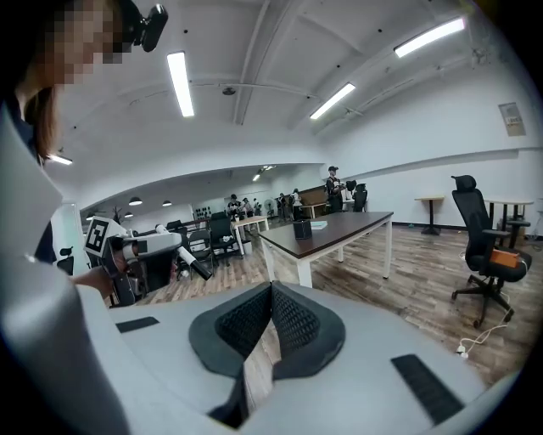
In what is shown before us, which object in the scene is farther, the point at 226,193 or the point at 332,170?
the point at 226,193

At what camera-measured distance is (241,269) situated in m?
2.14

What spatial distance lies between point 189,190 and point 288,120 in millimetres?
4482

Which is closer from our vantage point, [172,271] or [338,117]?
[172,271]

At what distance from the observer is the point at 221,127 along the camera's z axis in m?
2.92

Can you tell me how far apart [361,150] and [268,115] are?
9.222 feet

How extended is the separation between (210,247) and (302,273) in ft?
6.77

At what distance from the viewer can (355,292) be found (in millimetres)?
1073

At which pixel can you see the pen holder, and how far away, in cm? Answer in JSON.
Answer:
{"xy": [301, 228], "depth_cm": 82.0}

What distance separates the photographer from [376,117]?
7.341 feet

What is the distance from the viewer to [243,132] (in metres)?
3.17

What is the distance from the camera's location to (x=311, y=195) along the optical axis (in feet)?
17.05

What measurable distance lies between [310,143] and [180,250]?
4907 millimetres

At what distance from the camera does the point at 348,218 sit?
1159 millimetres

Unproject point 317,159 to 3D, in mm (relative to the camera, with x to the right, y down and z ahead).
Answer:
(1601, -2035, 4147)

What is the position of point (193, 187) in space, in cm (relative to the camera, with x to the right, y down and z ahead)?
(-318.9, -122.2, 470.0)

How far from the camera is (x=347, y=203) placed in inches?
148.58

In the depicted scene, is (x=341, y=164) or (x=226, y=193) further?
(x=226, y=193)
